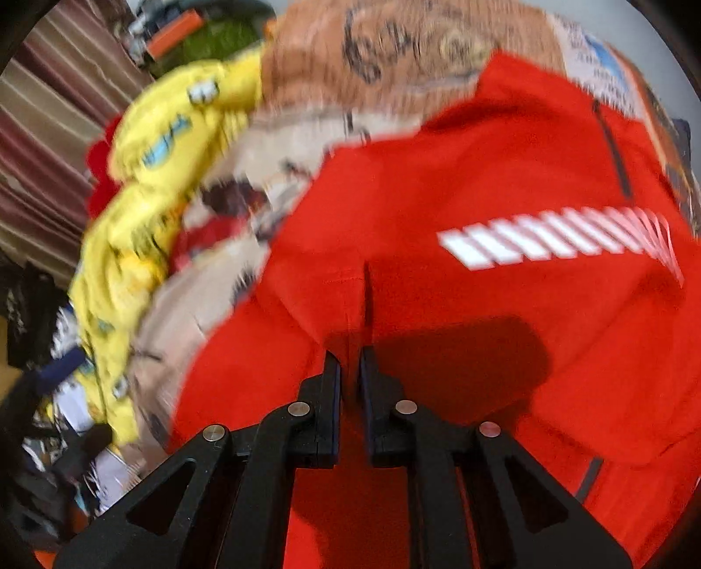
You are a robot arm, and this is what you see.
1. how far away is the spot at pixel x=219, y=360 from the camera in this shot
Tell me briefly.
The camera is 6.3 inches from the spot at pixel x=219, y=360.
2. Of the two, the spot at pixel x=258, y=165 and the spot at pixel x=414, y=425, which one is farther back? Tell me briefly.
The spot at pixel x=258, y=165, by depth.
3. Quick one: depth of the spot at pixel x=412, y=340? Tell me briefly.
4.6 inches from the camera.
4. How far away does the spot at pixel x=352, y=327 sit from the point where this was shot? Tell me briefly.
Roughly 4.8 inches from the viewpoint.
